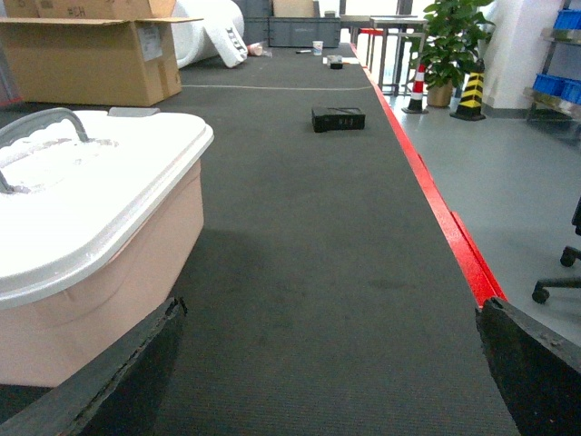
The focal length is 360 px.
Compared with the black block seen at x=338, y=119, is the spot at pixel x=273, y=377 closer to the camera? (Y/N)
Y

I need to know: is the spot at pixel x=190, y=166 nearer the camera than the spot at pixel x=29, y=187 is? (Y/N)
N

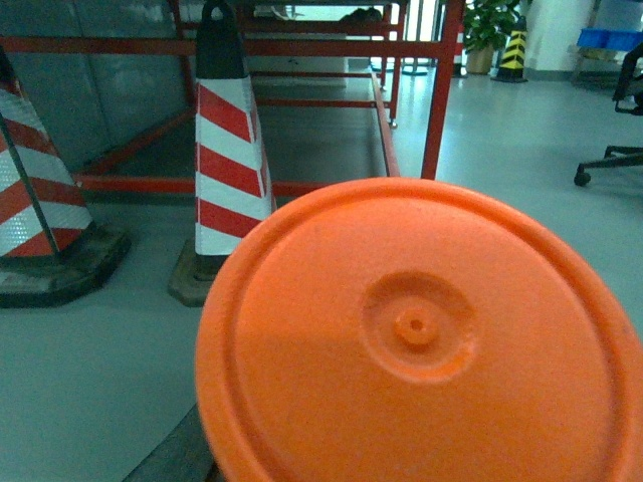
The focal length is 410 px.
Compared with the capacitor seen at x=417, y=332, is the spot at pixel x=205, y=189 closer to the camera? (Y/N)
N

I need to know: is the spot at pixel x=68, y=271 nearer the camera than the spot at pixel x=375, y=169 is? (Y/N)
Y

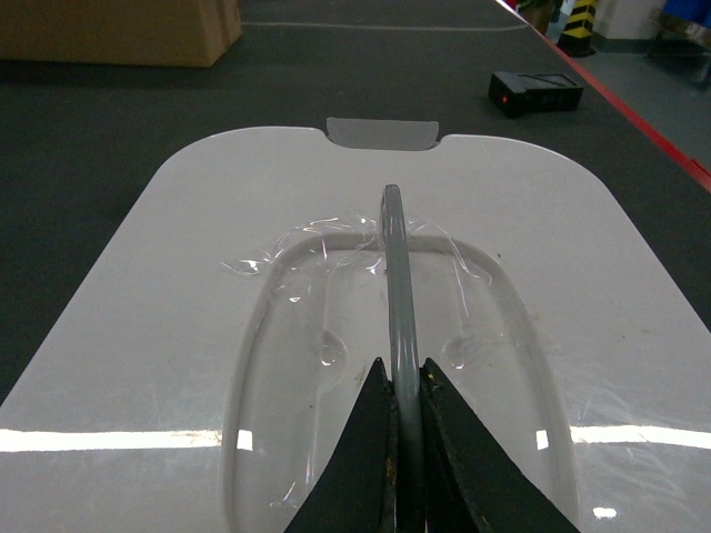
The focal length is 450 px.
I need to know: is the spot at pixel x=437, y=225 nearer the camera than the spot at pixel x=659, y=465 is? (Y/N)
N

